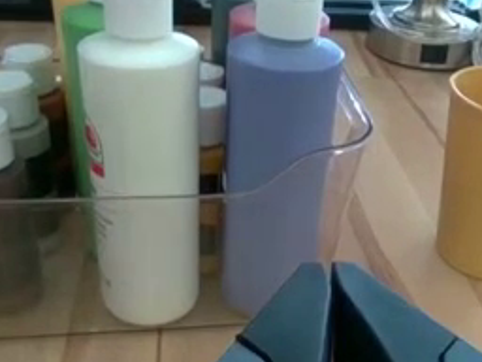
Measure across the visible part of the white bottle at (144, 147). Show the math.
True size: about 4.4 cm
Edges: (89, 147), (196, 147)
Apparent size = 196 - 89 = 107 px
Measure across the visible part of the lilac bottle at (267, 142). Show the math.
True size: about 4.2 cm
Edges: (229, 139), (326, 147)
Apparent size = sqrt((326 - 229)^2 + (147 - 139)^2) = 97 px
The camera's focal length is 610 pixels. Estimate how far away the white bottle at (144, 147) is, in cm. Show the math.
Distance = focal length * true size / apparent size = 610 * 4.4 / 107 = 25.1 cm
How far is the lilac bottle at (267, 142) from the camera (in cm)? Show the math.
Distance = focal length * true size / apparent size = 610 * 4.2 / 97 = 26.4 cm
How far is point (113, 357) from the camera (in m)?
0.288
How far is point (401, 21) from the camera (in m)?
0.661
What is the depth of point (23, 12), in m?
0.695
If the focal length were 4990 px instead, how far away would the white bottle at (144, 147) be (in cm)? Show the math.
Distance = focal length * true size / apparent size = 4990 * 4.4 / 107 = 205.2 cm
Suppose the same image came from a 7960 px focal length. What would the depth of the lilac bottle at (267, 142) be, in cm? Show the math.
Distance = focal length * true size / apparent size = 7960 * 4.2 / 97 = 344.7 cm
